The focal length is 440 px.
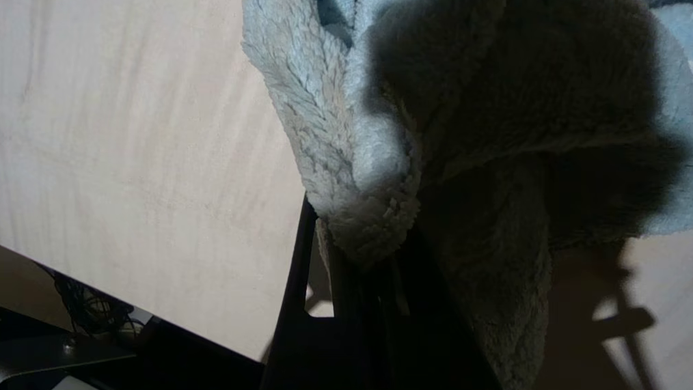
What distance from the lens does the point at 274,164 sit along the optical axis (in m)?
0.193

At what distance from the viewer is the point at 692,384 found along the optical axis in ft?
0.606

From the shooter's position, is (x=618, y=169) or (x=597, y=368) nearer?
(x=618, y=169)

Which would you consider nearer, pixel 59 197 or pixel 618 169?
pixel 618 169

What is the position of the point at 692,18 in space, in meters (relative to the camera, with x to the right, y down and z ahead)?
(0.107, -0.055, 0.144)

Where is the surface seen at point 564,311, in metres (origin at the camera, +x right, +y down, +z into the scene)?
(0.089, 0.048, 0.186)

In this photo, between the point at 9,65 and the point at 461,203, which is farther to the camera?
the point at 9,65

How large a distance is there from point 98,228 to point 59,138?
0.049 meters

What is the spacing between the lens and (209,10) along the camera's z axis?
0.584 feet

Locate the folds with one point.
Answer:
[373, 252]

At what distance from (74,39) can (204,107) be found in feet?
0.228

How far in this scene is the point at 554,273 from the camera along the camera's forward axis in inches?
7.13

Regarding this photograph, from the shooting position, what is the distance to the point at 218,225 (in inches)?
8.23

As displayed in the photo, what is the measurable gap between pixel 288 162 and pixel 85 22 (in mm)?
111

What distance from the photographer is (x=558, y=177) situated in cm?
15.2

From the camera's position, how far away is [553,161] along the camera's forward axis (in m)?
0.149

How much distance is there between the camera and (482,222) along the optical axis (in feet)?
0.447

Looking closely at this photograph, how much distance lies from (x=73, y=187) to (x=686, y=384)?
0.292 meters
